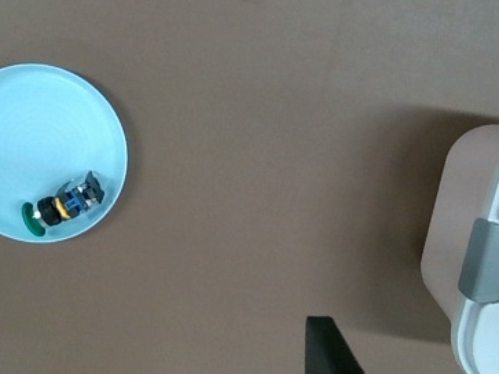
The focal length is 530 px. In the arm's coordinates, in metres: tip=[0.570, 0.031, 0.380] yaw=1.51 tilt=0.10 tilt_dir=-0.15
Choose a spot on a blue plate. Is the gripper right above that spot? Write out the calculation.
Blue plate: at (8, 135)
Going straight down, the gripper lands at: (179, 117)
Gap right in the image ≈ -0.176 m
Gap up in the image ≈ -0.015 m
Image right, in the arm's axes = (cos(yaw), sin(yaw)) = (cos(1.51), sin(1.51)) = (0.061, 0.998)
Image up, in the arm's axes = (-sin(yaw), cos(yaw)) = (-0.998, 0.061)
Move = gap right * image right + gap up * image up = -0.176 * (0.061, 0.998) + (-0.015) * (-0.998, 0.061) = (0.004, -0.177) m
Goal = tip + move = (0.570, 0.031) + (0.004, -0.177) = (0.574, -0.146) m
Length of the move = sqrt(0.004^2 + (-0.177)^2) = 0.177 m
Lined up (within 0.02 m)? 0.177 >= 0.02, so no
